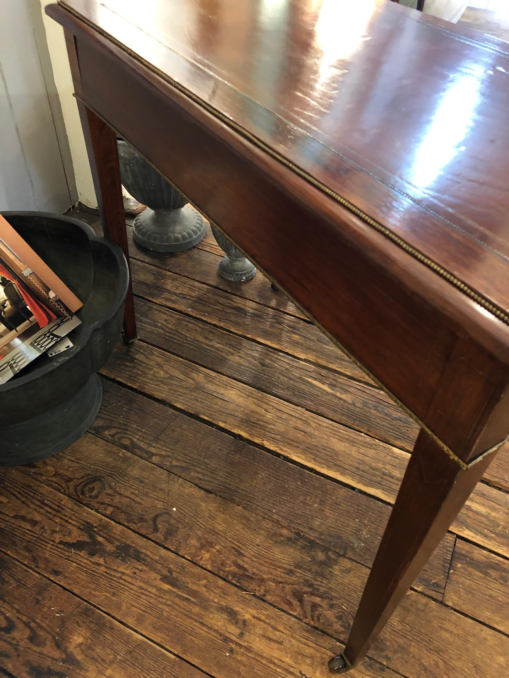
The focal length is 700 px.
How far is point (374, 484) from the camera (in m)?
2.00
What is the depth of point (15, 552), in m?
1.84
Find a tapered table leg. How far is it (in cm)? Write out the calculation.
Position in the image: (410, 538)
Edges: (341, 672), (449, 457)
Span in pixels = √((449 − 341)² + (672 − 457)²) = 241 px
Real span ≈ 47.0 cm
Distance = focal length × real span ÷ span in pixels = 700 × 47.0 ÷ 241 = 136.5 cm
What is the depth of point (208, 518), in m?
1.92
